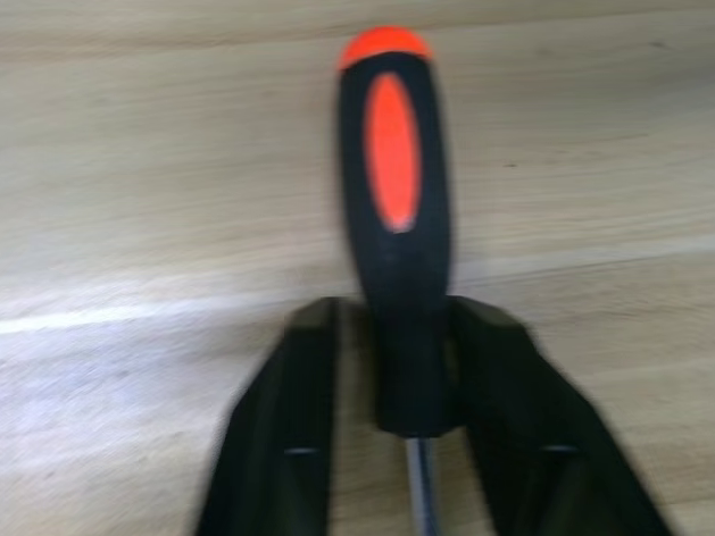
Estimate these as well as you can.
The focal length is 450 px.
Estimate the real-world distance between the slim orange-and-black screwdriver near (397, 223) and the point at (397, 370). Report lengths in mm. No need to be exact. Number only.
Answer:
30
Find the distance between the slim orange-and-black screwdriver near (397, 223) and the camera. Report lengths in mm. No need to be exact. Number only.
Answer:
91
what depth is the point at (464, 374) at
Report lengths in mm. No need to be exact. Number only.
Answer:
86
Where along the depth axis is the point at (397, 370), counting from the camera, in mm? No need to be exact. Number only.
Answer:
91
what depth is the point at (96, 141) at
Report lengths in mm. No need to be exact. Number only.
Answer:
111
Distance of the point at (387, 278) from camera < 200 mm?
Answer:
yes
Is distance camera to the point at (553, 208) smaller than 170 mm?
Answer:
yes
